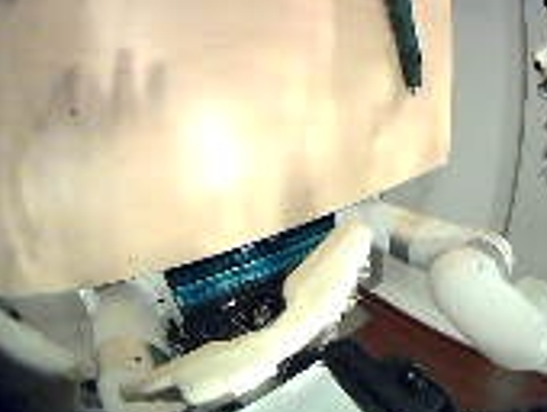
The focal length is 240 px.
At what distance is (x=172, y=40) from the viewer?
0.239 metres

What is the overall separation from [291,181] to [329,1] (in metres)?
0.298

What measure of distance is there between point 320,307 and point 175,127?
0.252 meters

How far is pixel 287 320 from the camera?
0.254 m

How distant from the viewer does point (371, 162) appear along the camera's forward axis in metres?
0.460

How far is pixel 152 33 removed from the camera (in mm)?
228

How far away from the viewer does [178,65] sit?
0.255 metres

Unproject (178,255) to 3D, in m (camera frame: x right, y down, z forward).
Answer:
(-0.129, 0.070, 0.342)

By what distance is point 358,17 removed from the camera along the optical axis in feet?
1.051

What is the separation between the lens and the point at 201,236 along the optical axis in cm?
34.9

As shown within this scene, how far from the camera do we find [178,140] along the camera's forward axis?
11.46 inches

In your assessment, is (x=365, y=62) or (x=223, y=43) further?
(x=365, y=62)

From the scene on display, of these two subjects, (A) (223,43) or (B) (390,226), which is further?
(B) (390,226)

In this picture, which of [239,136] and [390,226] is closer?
[239,136]

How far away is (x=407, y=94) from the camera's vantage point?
1.473 feet

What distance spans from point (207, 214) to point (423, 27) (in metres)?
0.609

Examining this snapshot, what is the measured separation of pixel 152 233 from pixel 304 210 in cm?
22.8

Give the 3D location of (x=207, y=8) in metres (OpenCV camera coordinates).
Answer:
(-0.099, -0.221, 0.236)

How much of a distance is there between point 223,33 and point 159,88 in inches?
3.99

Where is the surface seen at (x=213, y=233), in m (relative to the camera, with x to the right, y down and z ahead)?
(-0.082, 0.039, 0.356)

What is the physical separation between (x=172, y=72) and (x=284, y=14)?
0.565ft
